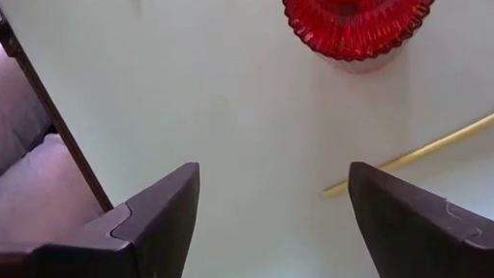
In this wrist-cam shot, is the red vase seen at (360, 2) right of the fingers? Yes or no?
yes
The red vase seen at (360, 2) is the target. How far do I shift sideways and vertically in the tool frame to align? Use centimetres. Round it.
right 2; up 6
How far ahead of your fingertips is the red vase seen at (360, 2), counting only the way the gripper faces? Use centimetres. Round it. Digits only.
1
